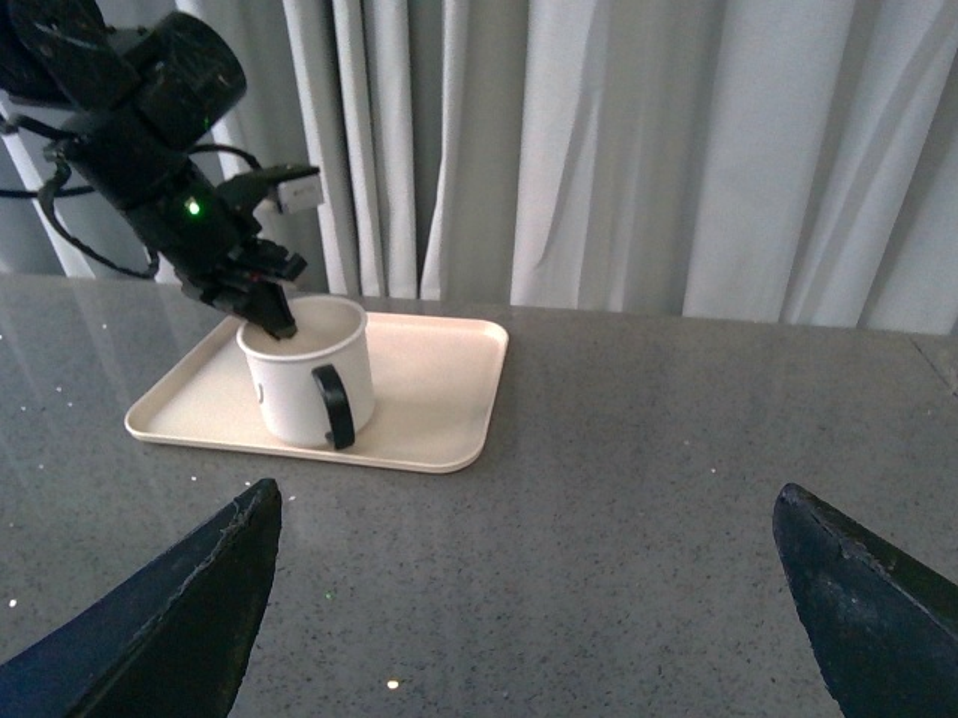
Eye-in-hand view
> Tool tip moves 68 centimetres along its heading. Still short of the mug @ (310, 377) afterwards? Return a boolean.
False
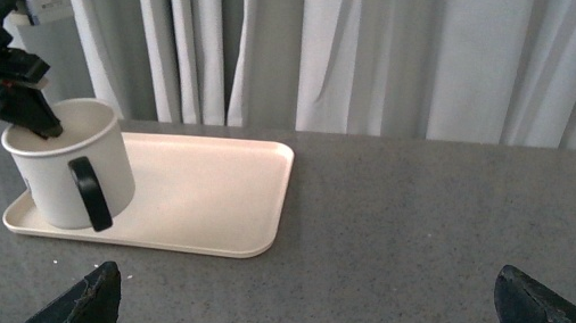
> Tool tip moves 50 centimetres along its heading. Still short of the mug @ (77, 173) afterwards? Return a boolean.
False
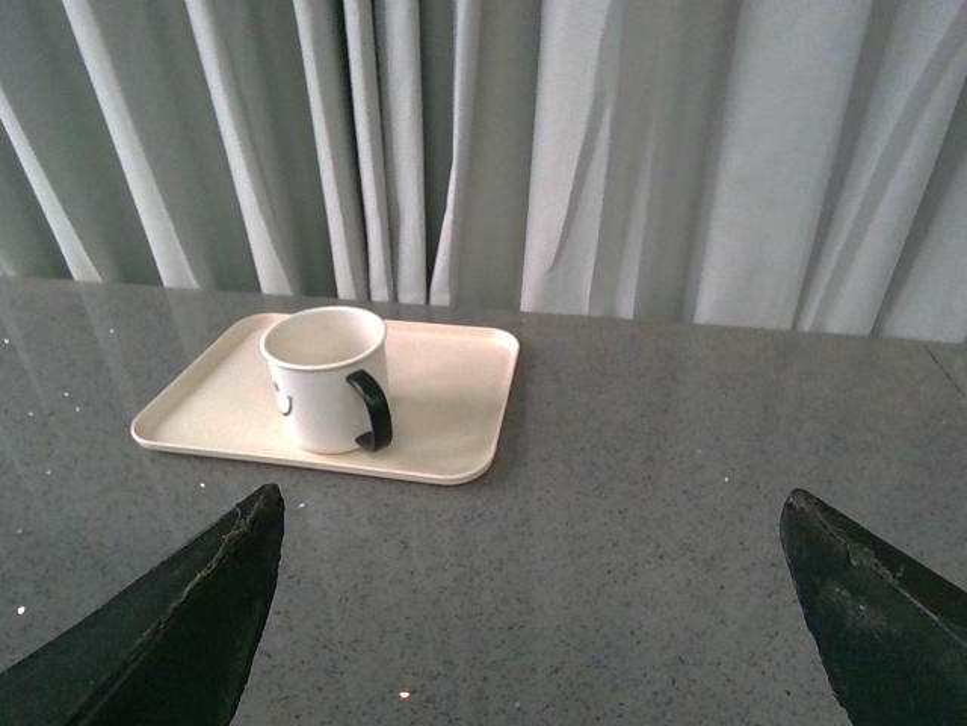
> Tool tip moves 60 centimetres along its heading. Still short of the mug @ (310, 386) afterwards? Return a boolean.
False
